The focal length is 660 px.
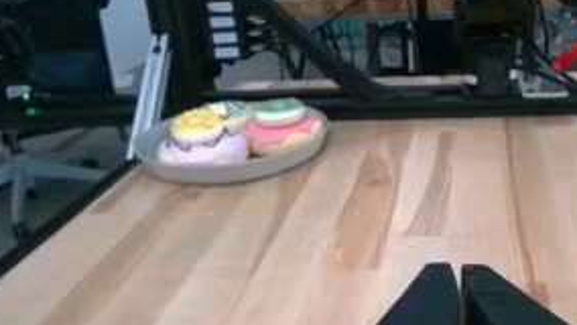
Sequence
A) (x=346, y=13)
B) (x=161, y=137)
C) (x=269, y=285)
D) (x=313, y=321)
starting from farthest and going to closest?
(x=346, y=13) > (x=161, y=137) > (x=269, y=285) > (x=313, y=321)

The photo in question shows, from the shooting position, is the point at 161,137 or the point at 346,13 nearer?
the point at 161,137

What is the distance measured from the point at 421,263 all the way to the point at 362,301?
0.059 metres

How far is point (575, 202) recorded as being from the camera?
1.653ft

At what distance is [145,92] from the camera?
762mm

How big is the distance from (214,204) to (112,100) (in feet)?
1.150

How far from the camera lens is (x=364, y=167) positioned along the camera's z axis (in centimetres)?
63.0

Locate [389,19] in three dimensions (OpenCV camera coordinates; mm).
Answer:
(241, -338, 1558)

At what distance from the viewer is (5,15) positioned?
81.5 cm

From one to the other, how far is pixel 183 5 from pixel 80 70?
284 mm

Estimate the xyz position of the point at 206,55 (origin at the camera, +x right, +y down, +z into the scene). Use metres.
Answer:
(-0.093, -0.126, 0.819)

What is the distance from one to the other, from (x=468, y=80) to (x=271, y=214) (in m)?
0.322

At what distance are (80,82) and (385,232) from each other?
0.618m

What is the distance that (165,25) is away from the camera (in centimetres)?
77.8

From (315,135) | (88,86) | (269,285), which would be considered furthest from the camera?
(88,86)

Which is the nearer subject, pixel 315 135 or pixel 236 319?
pixel 236 319

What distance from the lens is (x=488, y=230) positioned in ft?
1.577

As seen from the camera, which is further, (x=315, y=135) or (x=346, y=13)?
(x=346, y=13)

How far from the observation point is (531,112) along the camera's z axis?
710 millimetres

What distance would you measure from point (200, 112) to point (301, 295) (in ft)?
0.948

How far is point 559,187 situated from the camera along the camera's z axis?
20.95 inches

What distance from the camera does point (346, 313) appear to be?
40.6 cm

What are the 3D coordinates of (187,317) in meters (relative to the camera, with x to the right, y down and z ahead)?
(-0.061, 0.098, 0.430)
